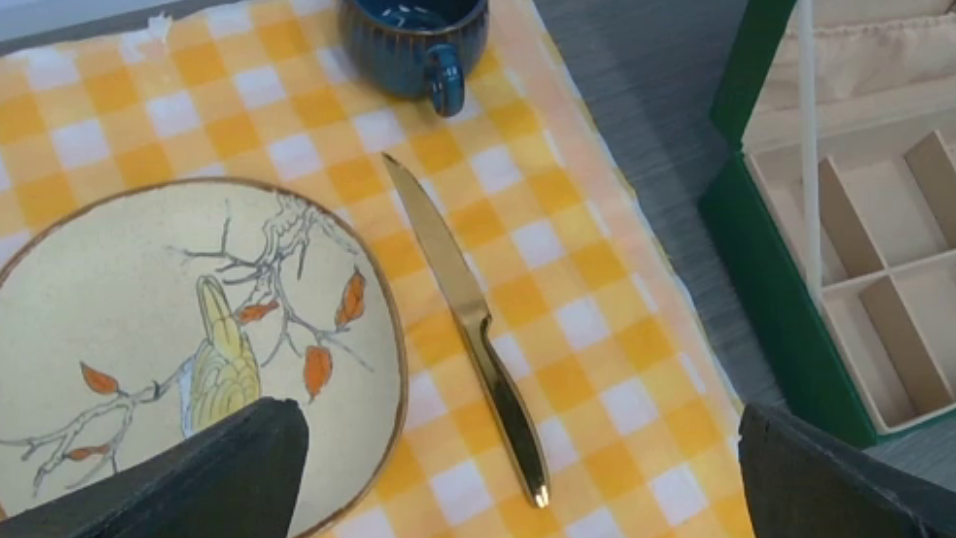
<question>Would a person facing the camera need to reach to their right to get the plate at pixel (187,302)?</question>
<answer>Yes</answer>
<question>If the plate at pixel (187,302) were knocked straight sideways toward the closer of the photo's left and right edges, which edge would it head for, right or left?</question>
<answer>Left</answer>
